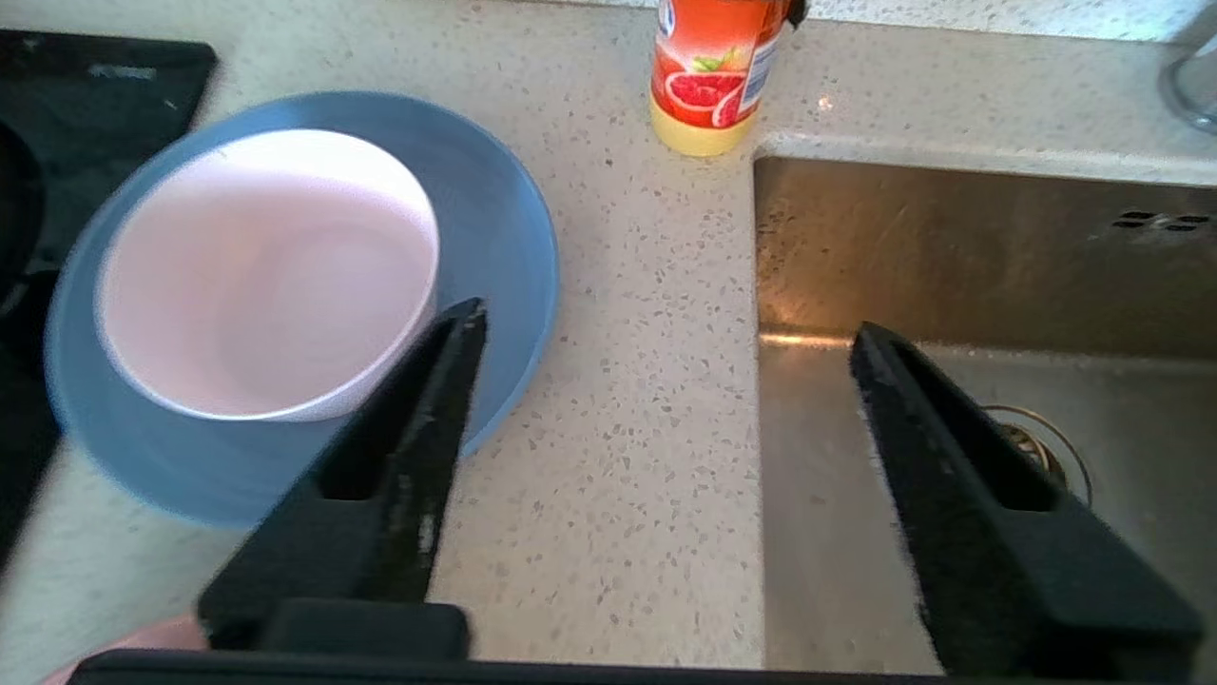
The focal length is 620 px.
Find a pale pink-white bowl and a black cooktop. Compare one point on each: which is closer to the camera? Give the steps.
Pale pink-white bowl: pixel (268, 283), depth ≈ 23.7 cm
Black cooktop: pixel (99, 93), depth ≈ 29.9 cm
Comparison: 23.7 < 29.9
Closer to the camera: pale pink-white bowl
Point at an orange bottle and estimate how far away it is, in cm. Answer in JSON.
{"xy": [716, 41], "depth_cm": 24.5}
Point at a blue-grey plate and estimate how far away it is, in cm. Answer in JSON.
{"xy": [209, 469], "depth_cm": 20.5}
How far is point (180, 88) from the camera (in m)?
0.306
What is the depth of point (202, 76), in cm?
31.1
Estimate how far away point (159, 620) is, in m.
0.195
